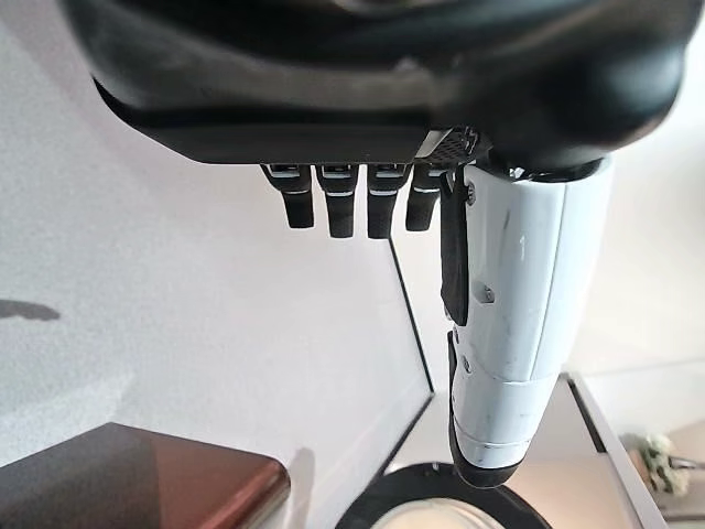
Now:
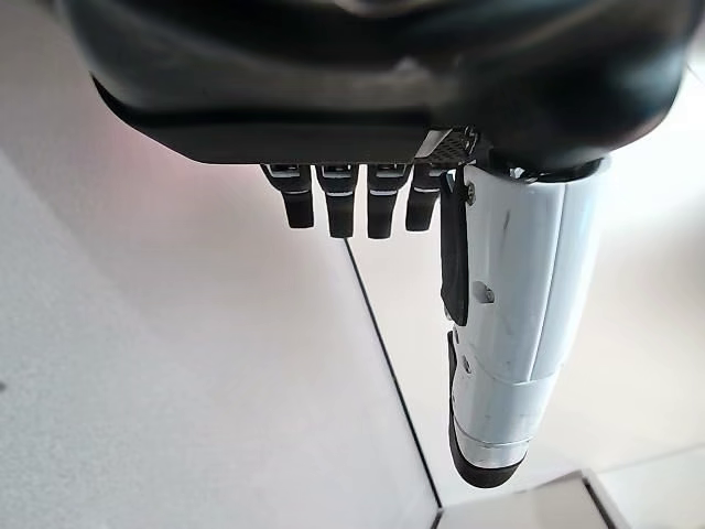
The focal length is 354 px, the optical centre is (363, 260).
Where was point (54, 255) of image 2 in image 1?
[58, 120]
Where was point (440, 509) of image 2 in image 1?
[431, 393]
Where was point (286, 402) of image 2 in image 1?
[297, 289]
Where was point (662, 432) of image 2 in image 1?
[655, 347]
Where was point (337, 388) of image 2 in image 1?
[346, 282]
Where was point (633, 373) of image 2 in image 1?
[641, 290]
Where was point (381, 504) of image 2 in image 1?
[380, 383]
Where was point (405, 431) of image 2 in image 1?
[406, 323]
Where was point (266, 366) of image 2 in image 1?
[277, 254]
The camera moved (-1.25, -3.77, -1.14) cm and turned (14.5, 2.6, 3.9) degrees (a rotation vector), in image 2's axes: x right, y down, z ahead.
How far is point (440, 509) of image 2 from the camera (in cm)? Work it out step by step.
In image 1: (431, 393)
Lens distortion: small
With the camera's turn undone = (431, 393) rotated by (-14.5, -2.6, -3.9) degrees = (436, 501)
Shift in y = 501 − 509 = -8 px, too small to triangulate
Estimated depth ≈ 140.3 cm
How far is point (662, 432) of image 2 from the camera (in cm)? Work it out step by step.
In image 1: (655, 347)
Lens distortion: small
With the camera's turn undone = (655, 347) rotated by (-14.5, -2.6, -3.9) degrees = (662, 423)
Shift in y = 423 − 432 = -9 px, too small to triangulate
Estimated depth ≈ 110.8 cm
